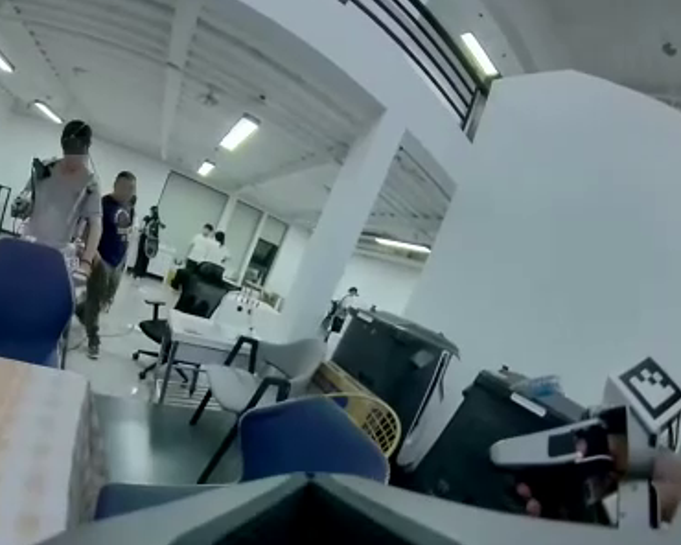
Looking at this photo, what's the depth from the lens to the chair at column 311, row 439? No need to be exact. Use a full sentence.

The chair at column 311, row 439 has a depth from the camera of 2 feet.

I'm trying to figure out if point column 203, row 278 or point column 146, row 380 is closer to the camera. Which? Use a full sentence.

When point column 203, row 278 and point column 146, row 380 are compared by distance to the camera, the closer is point column 146, row 380.

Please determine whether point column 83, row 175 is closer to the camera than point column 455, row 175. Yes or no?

Yes

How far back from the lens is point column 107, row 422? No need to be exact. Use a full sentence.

The z-distance from the camera to point column 107, row 422 is 3 feet.

